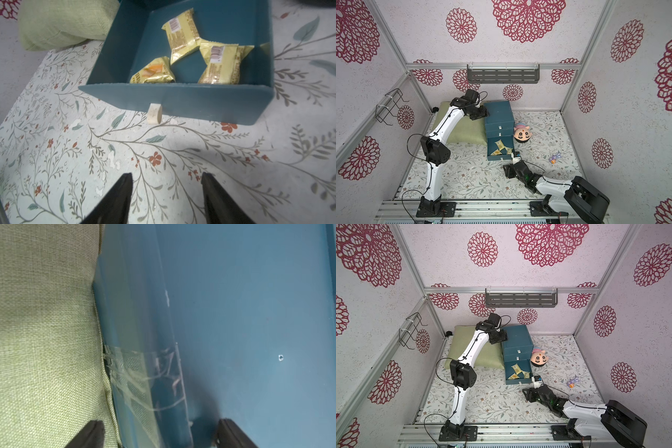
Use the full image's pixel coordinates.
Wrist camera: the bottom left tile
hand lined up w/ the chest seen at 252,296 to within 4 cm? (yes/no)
No.

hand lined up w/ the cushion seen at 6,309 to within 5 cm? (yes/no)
No.

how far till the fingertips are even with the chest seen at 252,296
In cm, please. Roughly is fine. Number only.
4

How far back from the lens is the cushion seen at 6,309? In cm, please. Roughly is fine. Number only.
13

